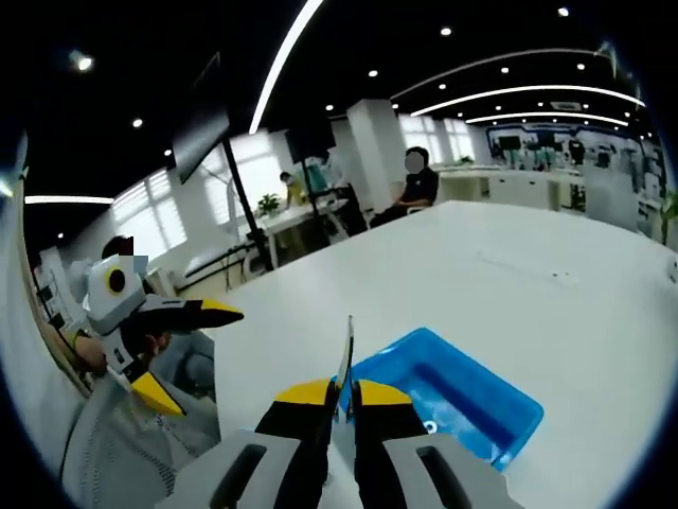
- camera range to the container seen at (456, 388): 19.0 centimeters
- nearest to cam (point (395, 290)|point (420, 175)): Point (395, 290)
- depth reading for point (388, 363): 22.1 centimeters
